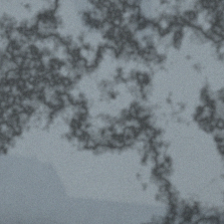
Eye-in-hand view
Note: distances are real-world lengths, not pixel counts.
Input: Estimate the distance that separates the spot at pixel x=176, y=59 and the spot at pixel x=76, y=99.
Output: 48 mm.
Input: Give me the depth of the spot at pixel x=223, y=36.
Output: 176 mm.
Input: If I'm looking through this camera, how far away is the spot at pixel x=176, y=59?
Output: 180 mm.
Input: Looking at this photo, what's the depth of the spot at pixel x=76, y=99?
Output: 190 mm.
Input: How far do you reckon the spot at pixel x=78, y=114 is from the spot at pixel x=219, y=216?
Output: 76 mm.
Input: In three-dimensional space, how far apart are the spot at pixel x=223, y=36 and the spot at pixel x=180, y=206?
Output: 76 mm.
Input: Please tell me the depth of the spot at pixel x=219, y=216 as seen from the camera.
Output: 174 mm.
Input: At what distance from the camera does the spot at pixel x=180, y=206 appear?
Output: 178 mm.
